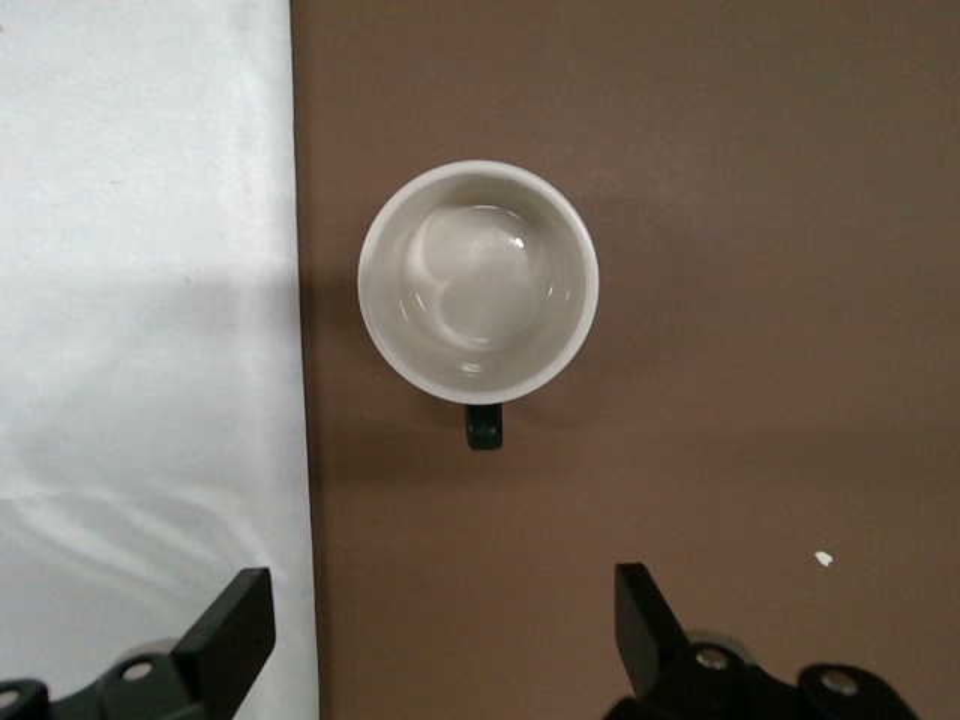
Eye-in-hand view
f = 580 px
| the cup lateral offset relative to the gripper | 9 mm right |
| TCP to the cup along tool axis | 156 mm |
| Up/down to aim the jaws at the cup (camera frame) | up |
